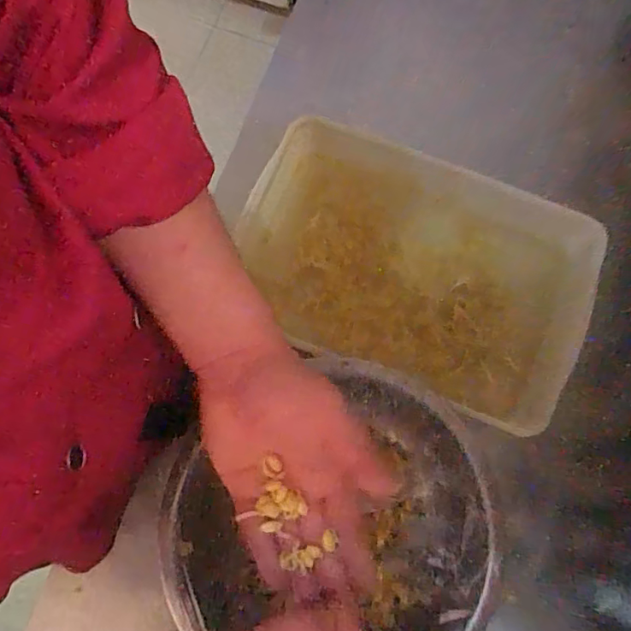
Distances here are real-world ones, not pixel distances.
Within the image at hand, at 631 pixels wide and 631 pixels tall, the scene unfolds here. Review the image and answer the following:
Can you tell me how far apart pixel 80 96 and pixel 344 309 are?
33.6 cm

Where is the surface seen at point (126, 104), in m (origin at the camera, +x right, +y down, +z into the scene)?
(-0.100, -0.111, 0.282)

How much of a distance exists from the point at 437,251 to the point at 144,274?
321mm

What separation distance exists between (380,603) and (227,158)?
452mm

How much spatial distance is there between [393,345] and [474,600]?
0.233m

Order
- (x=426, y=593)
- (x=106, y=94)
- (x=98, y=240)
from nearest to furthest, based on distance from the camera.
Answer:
(x=106, y=94), (x=98, y=240), (x=426, y=593)

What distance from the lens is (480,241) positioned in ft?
1.737

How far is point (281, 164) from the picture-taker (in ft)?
1.724

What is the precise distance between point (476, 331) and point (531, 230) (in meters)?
0.109

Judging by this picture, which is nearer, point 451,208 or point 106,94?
point 106,94

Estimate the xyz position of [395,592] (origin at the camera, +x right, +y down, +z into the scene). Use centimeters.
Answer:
(6.8, 23.5, 45.5)

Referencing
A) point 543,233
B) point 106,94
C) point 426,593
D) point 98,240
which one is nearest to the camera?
point 106,94

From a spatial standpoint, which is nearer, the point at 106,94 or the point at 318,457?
the point at 106,94

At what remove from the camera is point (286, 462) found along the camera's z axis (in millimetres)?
336

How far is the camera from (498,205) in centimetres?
51.4

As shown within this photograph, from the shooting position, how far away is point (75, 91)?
0.263 m

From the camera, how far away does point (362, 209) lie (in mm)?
538

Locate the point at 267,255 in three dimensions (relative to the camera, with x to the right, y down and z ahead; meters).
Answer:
(-0.049, -0.061, 0.542)

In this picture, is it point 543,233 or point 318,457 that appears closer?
point 318,457

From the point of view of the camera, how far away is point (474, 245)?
532 millimetres

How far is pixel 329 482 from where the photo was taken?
1.083ft

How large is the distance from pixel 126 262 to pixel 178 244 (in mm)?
31

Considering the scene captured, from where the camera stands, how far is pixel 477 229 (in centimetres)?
52.7
